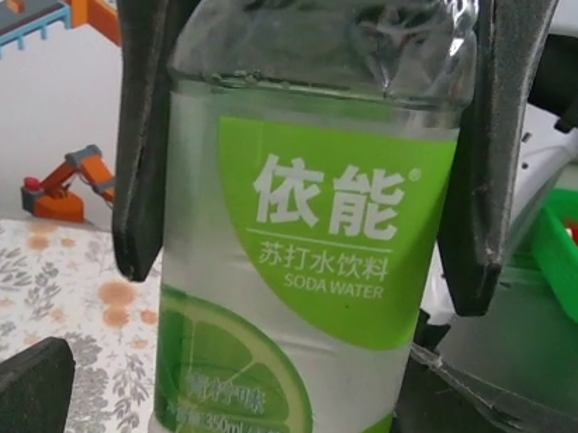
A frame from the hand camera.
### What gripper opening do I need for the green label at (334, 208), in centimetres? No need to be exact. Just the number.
4

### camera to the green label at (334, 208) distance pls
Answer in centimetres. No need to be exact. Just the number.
10

